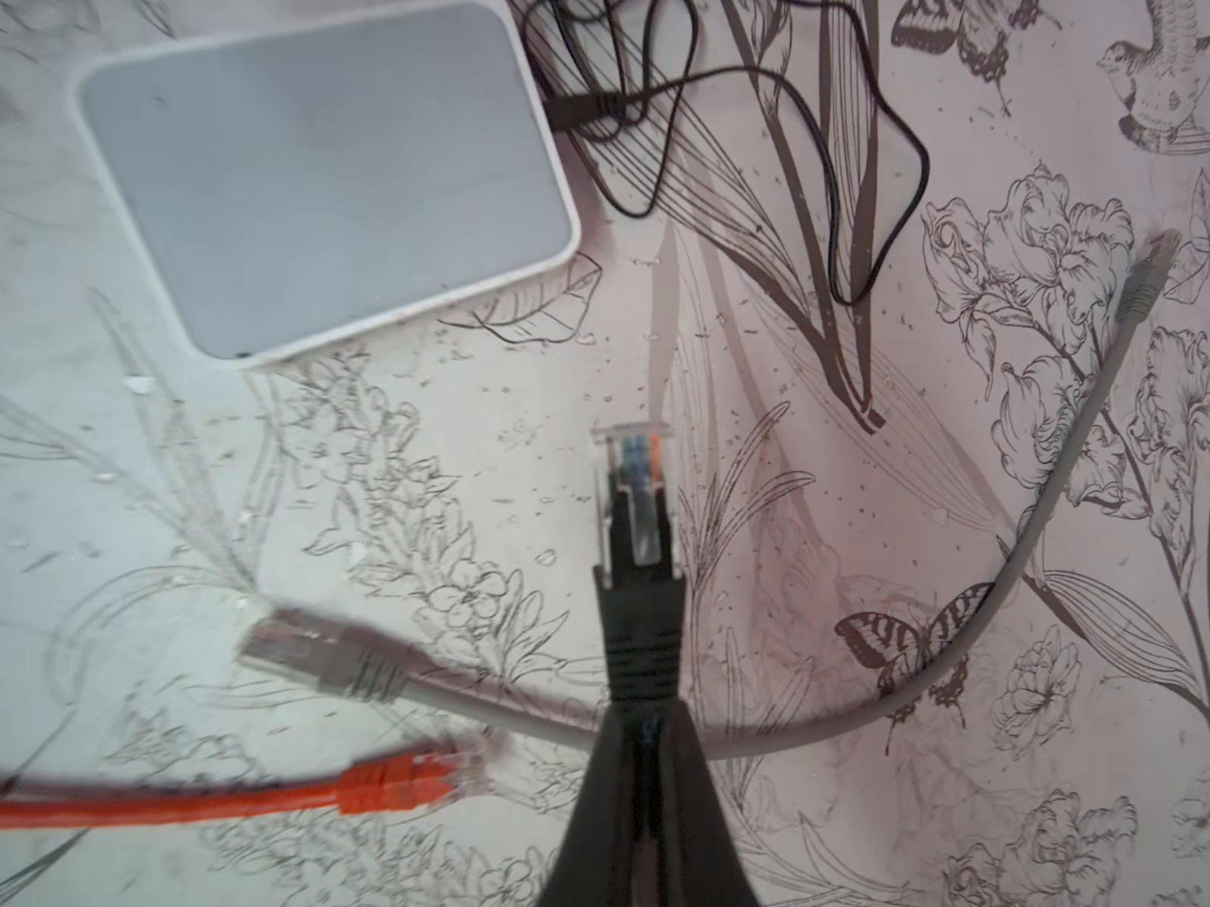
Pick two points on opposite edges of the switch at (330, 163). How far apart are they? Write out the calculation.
Real size ≈ 10.5 cm
Opposite edges: (124, 231), (539, 95)
Size in pixels = sqrt((539 - 124)^2 + (231 - 95)^2) = 437 px
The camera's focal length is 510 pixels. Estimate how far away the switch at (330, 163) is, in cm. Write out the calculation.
Depth = focal length * real size / size in pixels = 510 * 10.5 / 437 = 12.3 cm
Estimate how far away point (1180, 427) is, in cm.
27.6
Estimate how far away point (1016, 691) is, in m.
0.251
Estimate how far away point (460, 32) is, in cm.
13.6
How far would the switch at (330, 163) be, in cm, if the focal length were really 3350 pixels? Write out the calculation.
Depth = focal length * real size / size in pixels = 3350 * 10.5 / 437 = 80.5 cm
